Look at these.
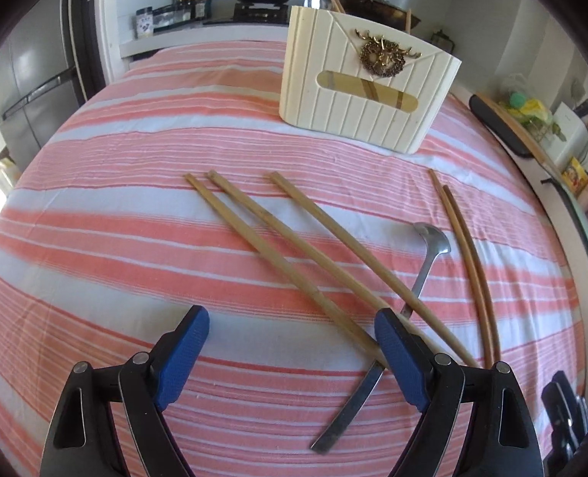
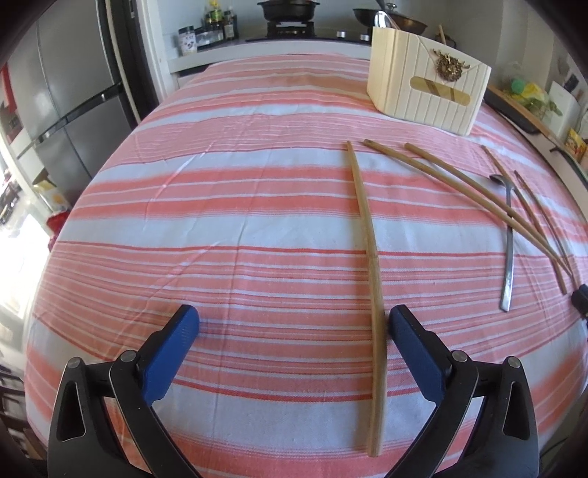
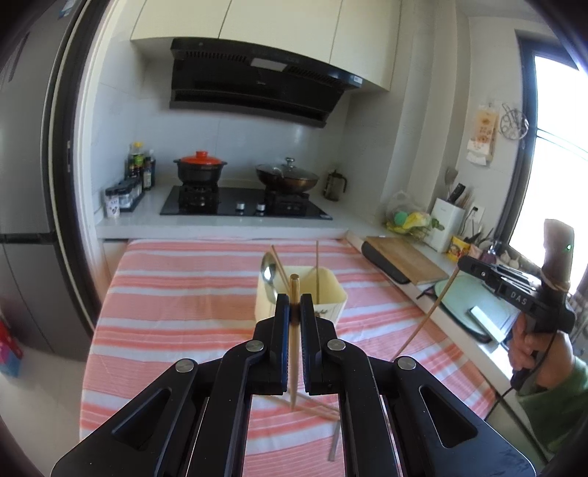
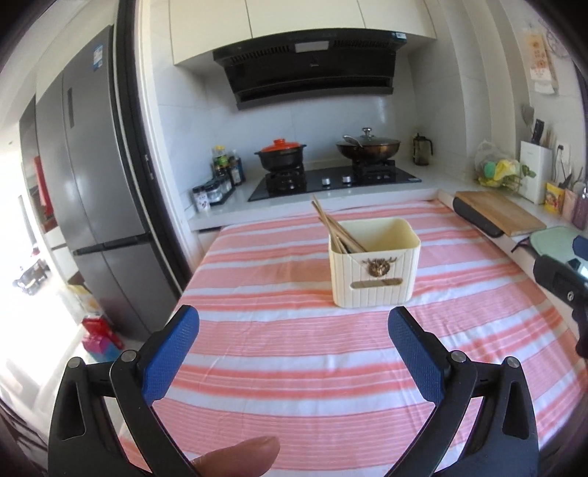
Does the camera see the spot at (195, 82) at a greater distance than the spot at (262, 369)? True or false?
true
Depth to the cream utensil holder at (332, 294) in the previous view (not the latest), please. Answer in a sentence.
The distance between the lens and the cream utensil holder at (332, 294) in the previous view (not the latest) is 18.5 inches.
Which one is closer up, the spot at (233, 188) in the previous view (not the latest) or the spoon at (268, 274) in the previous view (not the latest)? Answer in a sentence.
Checking the spot at (233, 188) in the previous view (not the latest) against the spoon at (268, 274) in the previous view (not the latest), the one with less depth is the spoon at (268, 274) in the previous view (not the latest).
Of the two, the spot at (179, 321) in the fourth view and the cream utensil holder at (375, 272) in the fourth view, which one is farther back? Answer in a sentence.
Seen from the camera, of the spot at (179, 321) in the fourth view and the cream utensil holder at (375, 272) in the fourth view the further one is the cream utensil holder at (375, 272) in the fourth view.
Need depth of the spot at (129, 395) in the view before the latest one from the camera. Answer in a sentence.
The spot at (129, 395) in the view before the latest one has a depth from the camera of 9.5 inches.
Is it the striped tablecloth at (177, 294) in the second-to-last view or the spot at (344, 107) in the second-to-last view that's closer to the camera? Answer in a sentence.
Checking the striped tablecloth at (177, 294) in the second-to-last view against the spot at (344, 107) in the second-to-last view, the one with less depth is the striped tablecloth at (177, 294) in the second-to-last view.
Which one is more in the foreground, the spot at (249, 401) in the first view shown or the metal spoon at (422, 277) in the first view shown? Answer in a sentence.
Of the spot at (249, 401) in the first view shown and the metal spoon at (422, 277) in the first view shown, nearest the camera position is the spot at (249, 401) in the first view shown.
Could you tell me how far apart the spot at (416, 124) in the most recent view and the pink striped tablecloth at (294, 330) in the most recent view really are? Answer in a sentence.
The distance of the spot at (416, 124) in the most recent view from the pink striped tablecloth at (294, 330) in the most recent view is about 54.9 inches.
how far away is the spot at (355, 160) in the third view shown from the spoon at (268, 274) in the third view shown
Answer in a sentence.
The straight-line distance between the spoon at (268, 274) in the third view shown and the spot at (355, 160) in the third view shown is 42.1 inches.
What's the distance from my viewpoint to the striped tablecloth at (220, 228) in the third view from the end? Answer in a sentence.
Relative to the camera, the striped tablecloth at (220, 228) in the third view from the end sits at a depth of 5.6 inches.
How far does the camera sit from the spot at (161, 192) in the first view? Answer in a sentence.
The spot at (161, 192) in the first view is at a depth of 6.0 inches.
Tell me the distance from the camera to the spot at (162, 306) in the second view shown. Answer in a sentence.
The camera is separated from the spot at (162, 306) in the second view shown by 4.4 inches.
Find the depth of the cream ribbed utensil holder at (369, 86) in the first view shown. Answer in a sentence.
The z-distance from the camera to the cream ribbed utensil holder at (369, 86) in the first view shown is 6.7 inches.
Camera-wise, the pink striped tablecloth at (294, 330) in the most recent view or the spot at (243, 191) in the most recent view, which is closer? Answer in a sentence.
Comparing how far the pink striped tablecloth at (294, 330) in the most recent view and the spot at (243, 191) in the most recent view are from the camera, the nearer is the pink striped tablecloth at (294, 330) in the most recent view.
